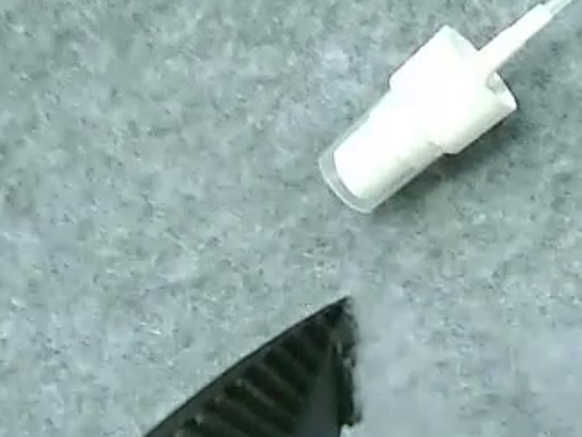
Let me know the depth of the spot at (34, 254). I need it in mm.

220 millimetres

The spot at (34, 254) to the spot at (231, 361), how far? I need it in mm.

58 millimetres

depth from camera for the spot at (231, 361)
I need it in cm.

21.3 centimetres

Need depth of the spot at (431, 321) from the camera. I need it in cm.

19.6 centimetres

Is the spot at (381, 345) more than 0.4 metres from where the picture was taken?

no

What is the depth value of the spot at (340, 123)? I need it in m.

0.189 metres

